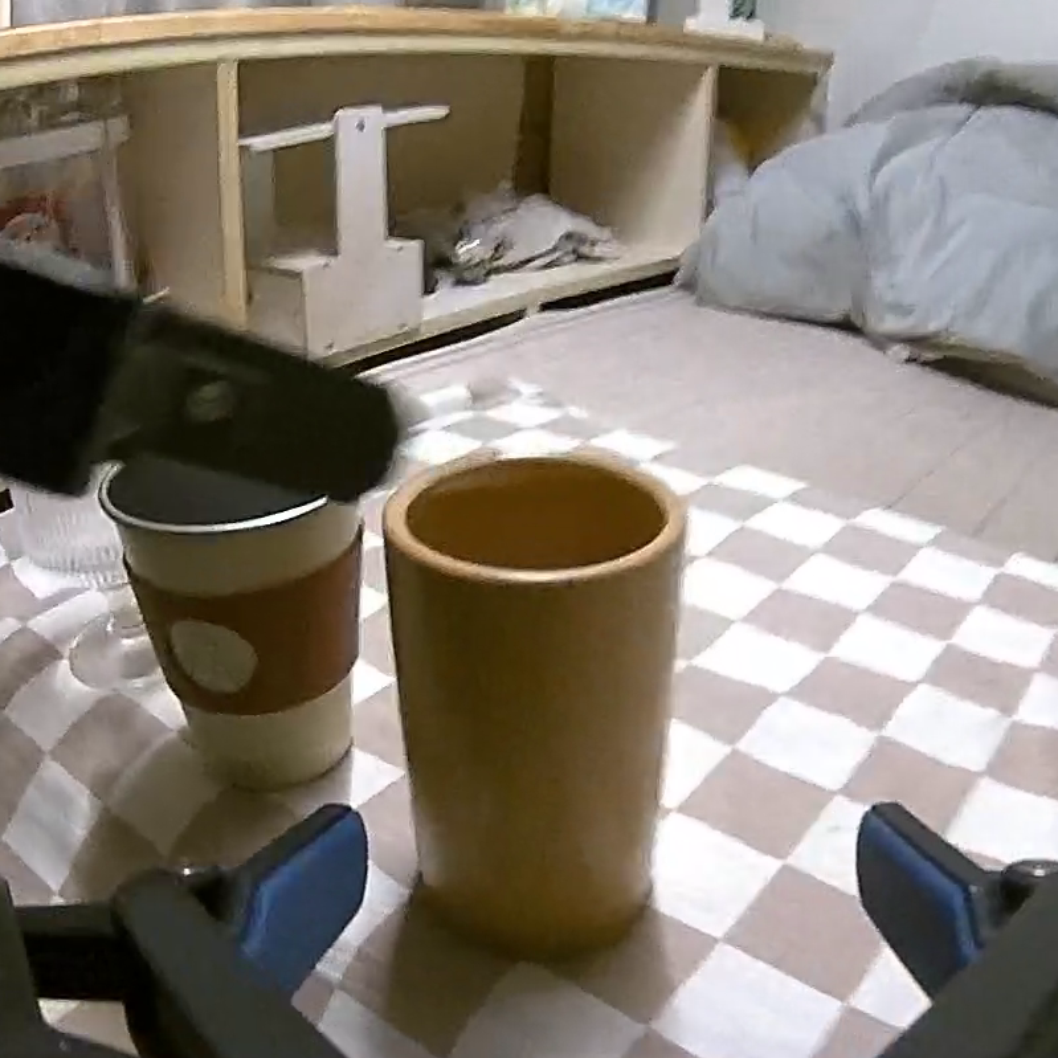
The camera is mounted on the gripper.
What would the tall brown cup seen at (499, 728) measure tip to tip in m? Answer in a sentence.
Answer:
Along its longest axis, the tall brown cup seen at (499, 728) measures 0.136 meters.
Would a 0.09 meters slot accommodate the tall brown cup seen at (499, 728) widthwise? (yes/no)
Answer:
yes
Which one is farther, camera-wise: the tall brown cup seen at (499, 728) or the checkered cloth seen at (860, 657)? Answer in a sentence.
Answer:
Looking at the tall brown cup seen at (499, 728) and the checkered cloth seen at (860, 657), the one further back is the checkered cloth.
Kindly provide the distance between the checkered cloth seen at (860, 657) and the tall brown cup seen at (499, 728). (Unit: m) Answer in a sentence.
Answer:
The 3D distance between the checkered cloth seen at (860, 657) and the tall brown cup seen at (499, 728) comes to 0.213 meters.
